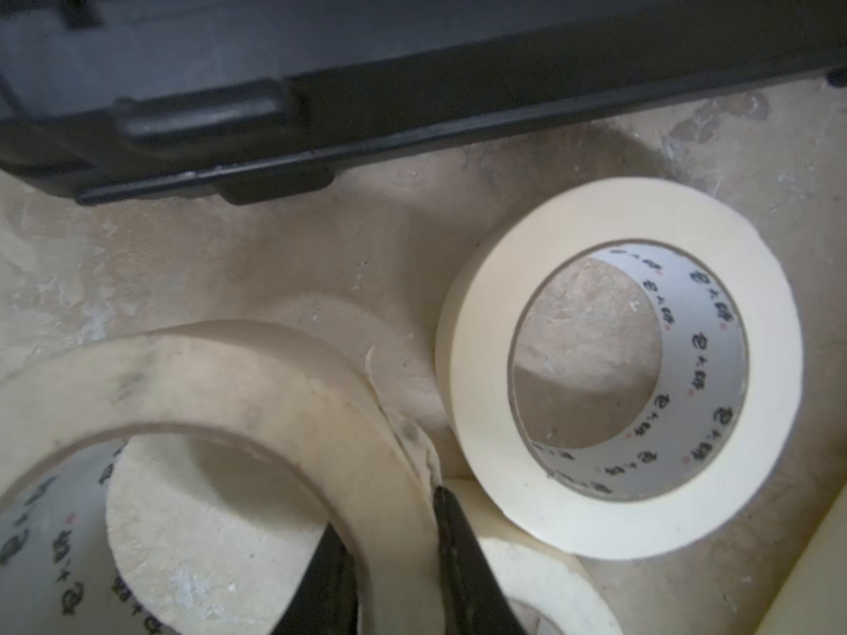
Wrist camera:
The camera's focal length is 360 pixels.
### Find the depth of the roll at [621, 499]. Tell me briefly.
The camera is separated from the roll at [621, 499] by 11.9 centimetres.

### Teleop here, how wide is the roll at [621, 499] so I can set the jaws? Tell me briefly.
Width-wise, the roll at [621, 499] comes in at 11.7 centimetres.

